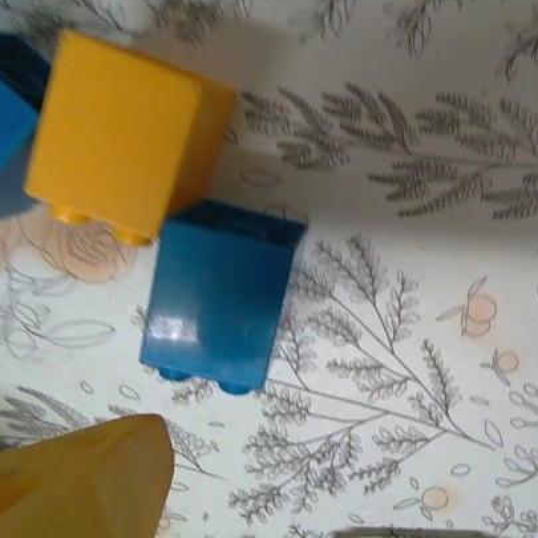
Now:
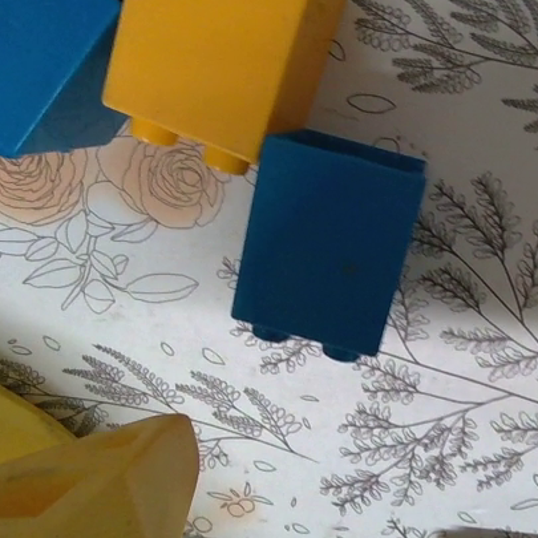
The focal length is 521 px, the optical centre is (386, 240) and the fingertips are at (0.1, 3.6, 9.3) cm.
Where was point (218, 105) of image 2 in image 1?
[124, 195]
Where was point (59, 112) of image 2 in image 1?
out of view
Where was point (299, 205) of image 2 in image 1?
[193, 272]
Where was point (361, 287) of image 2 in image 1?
[246, 335]
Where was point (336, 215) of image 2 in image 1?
[224, 279]
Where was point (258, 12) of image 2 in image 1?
[155, 123]
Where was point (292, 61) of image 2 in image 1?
[186, 159]
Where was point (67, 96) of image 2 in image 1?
out of view
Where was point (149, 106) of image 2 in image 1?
[65, 195]
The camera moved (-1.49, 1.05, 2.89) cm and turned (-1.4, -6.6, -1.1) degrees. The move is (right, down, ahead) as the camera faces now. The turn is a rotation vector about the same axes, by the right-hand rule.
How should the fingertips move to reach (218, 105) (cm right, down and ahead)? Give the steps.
Same point in image 1: (124, 195)
Lens distortion: small
With the camera's turn undone = (124, 195) rotated by (1.4, 6.6, 1.1) degrees = (196, 180)
Disparity in y = 180 - 105 = 75 px
Pixels from centre = 180 - 240 = -60 px
Depth = (focal length × move down - pixels from centre × move ahead) / disparity = (521 × 1.05 - (-60) × 2.89) / 75 = (547.05 - (-173.4)) / 75 = 720.45 / 75 = 9.6 cm
Right of the camera = (x - centre x) × depth / focal length = (218 - 386) × 9.6 / 521 = -3.1 cm
Down from the camera = (y - centre y) × depth / focal length = (105 - 240) × 9.6 / 521 = -2.5 cm
From the fingertips = (right, down, depth) - fingertips = (-3.1, -2.5, 9.6) - (0.1, 3.6, 9.3) = (-3.2, -6.1, 0.3) cm
Would the fingertips close on that exact spot? no
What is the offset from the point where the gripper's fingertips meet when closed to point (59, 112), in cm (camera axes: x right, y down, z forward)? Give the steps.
Same point in image 1: out of view, so can't triangulate
Depth by eye ≈ 10.2 cm
Right of the camera = (x - centre x) × depth / focal length = (59 - 386) × 10.2 / 521 = -6.4 cm
Down from the camera = (y - centre y) × depth / focal length = (112 - 240) × 10.2 / 521 = -2.5 cm
From the fingertips = (right, down, depth) - fingertips = (-6.4, -2.5, 10.2) - (0.1, 3.6, 9.3) = (-6.5, -6.1, 0.9) cm
Would the fingertips close on that exact spot? no
